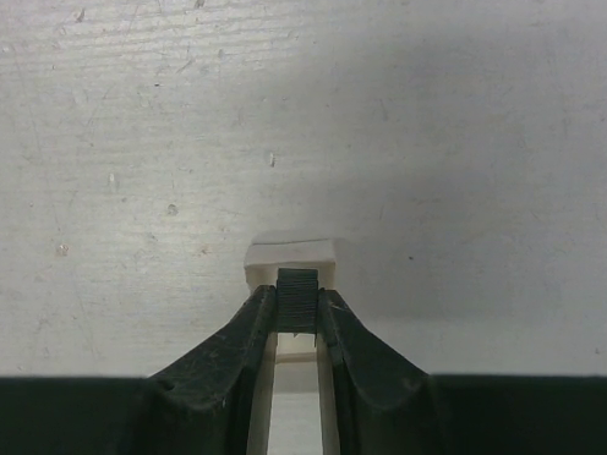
**Let me know the depth of the point at (x=484, y=290).**
171 millimetres

**How much distance separates the camera from the point at (x=389, y=87)?**
150 millimetres

**Not the pixel distance, the real one: how far is the point at (x=484, y=290) from the point at (x=241, y=274)?**
86 millimetres

**Less than 70 millimetres between the lens and the point at (x=241, y=274)? Answer yes or no.**
No

**Find the distance between the point at (x=165, y=365) and the point at (x=389, y=87).**
129 millimetres

**The point at (x=200, y=252) and the point at (x=501, y=185): distance?**
104 millimetres

**Find the distance between the point at (x=165, y=365) and the camera.**
182 millimetres

